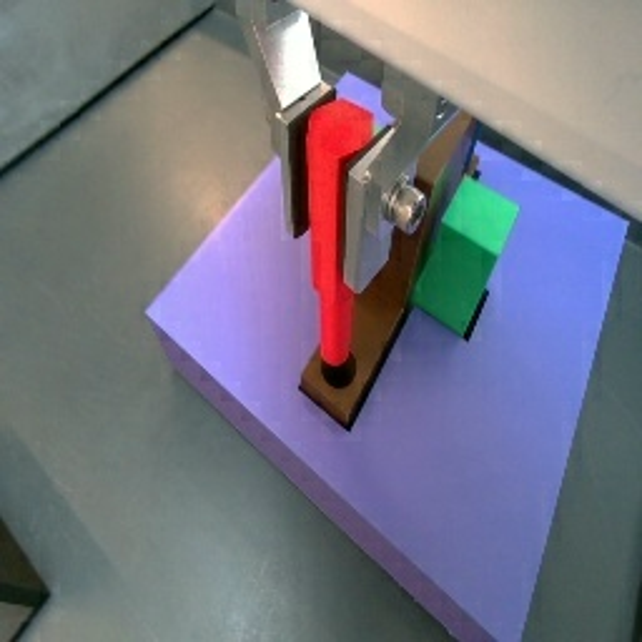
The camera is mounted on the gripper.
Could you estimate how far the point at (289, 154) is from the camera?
approx. 13.3 cm

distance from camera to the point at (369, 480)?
approx. 19.5 cm

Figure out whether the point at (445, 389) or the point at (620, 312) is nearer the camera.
the point at (445, 389)

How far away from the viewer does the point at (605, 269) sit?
approx. 24.8 cm

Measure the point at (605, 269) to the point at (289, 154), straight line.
approx. 22.7 cm

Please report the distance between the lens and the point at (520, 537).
approx. 18.3 cm

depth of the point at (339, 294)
approx. 16.6 cm

